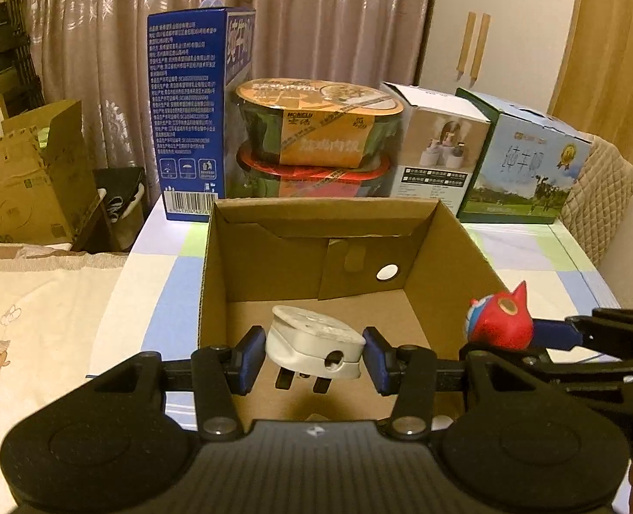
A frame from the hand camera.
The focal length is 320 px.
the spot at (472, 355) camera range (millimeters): 93
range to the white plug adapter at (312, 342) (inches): 5.1
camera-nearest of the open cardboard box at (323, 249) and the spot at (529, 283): open cardboard box at (323, 249)
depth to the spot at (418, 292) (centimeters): 34.3
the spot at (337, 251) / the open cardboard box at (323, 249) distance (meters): 0.014
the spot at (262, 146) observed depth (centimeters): 36.1
